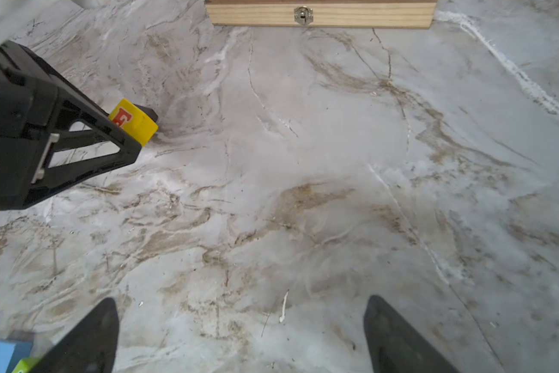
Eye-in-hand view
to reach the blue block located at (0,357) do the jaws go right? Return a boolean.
false
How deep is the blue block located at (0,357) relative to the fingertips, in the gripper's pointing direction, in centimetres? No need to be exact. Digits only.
6
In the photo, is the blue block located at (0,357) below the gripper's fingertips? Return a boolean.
true
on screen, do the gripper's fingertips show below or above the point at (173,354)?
above
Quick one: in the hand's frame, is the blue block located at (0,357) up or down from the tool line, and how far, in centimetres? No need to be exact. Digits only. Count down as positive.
14
